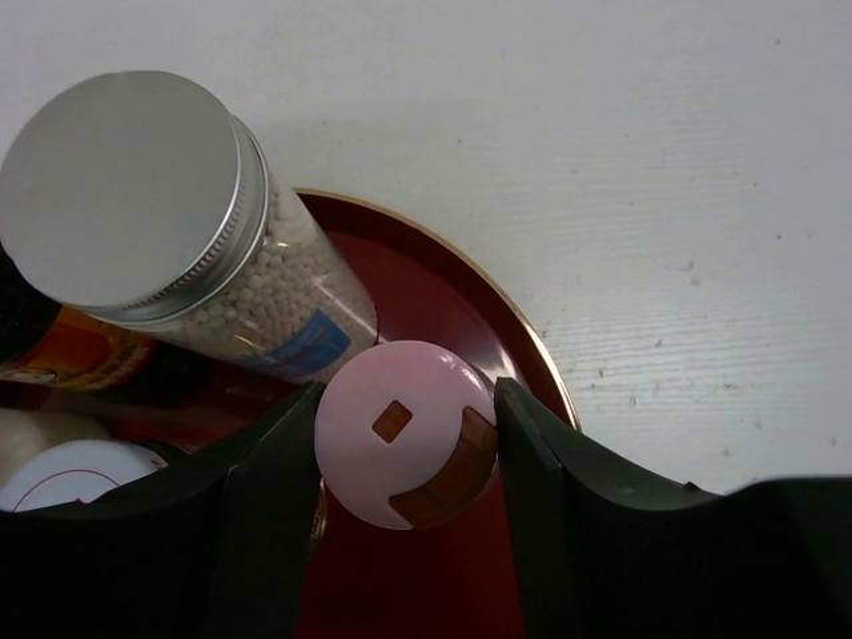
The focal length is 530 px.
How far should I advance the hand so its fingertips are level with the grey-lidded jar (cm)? 1.2cm more.
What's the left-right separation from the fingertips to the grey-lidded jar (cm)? Approximately 5.8cm left.
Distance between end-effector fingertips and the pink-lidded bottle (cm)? Something like 2.6cm.
